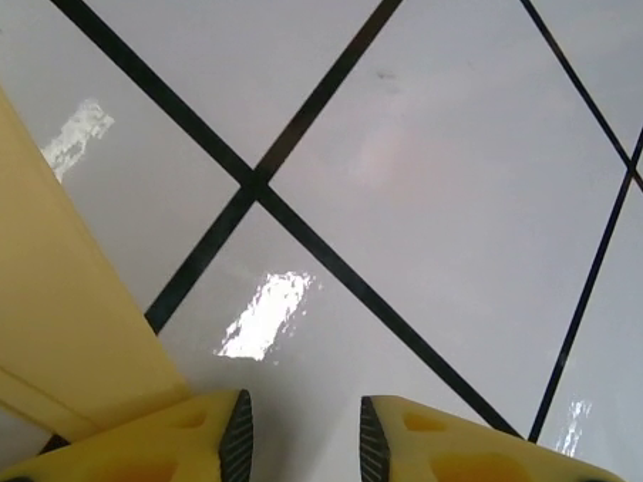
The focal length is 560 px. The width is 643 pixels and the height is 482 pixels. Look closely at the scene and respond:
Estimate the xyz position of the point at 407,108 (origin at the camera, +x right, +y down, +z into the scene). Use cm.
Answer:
(1.9, -3.0, 12.7)

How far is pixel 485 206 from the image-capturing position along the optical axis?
0.464 ft

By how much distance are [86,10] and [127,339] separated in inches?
2.07

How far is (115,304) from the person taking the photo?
3.44 inches

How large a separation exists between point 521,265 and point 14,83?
12.3 cm

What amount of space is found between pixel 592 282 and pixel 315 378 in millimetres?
102

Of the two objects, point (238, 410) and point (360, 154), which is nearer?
point (238, 410)

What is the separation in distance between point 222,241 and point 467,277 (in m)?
0.065

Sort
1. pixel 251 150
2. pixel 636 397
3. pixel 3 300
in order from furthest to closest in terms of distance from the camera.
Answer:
pixel 636 397
pixel 251 150
pixel 3 300

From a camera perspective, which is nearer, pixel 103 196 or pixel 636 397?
pixel 103 196

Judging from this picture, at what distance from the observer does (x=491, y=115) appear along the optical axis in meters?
0.145

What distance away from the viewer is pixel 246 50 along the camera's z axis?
0.103 metres

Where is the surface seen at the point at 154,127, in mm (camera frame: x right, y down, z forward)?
(-28, -19, 92)

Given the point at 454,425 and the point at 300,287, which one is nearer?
the point at 454,425

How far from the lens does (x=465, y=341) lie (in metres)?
0.135

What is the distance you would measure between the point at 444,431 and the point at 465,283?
2.47 inches

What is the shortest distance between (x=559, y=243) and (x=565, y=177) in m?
0.020

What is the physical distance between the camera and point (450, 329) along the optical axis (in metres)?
0.132

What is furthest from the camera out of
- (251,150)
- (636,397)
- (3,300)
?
(636,397)

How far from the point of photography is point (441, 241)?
132 millimetres

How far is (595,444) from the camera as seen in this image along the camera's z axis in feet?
0.541

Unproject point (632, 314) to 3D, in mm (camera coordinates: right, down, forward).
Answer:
(98, 23, 181)

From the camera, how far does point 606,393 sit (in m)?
0.170
